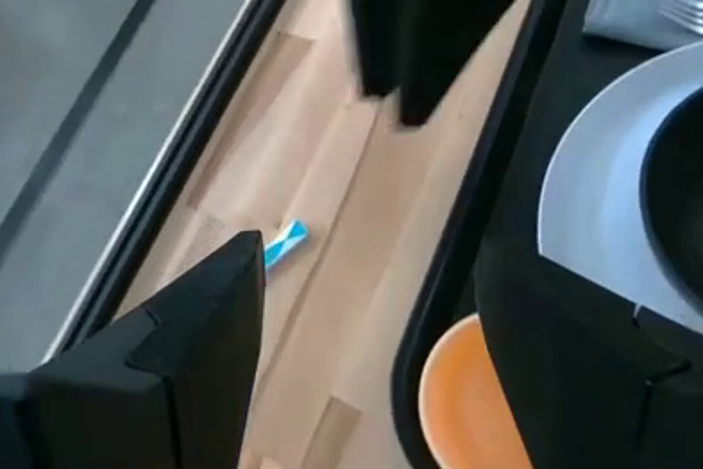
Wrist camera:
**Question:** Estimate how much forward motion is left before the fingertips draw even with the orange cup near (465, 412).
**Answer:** about 4.9 in

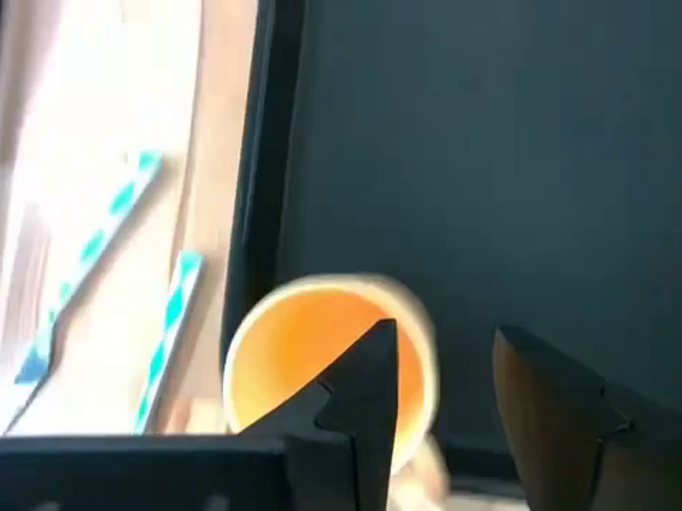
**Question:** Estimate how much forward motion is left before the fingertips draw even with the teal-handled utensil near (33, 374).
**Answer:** about 5.9 in

